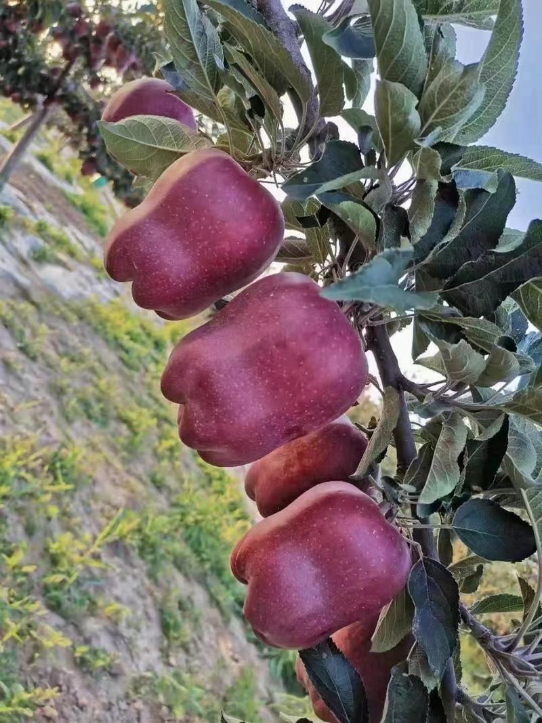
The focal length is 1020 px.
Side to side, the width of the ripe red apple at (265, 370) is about eight centimetres.
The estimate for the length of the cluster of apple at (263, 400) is twenty-nine centimetres.
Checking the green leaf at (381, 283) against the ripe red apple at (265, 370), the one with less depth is the green leaf.
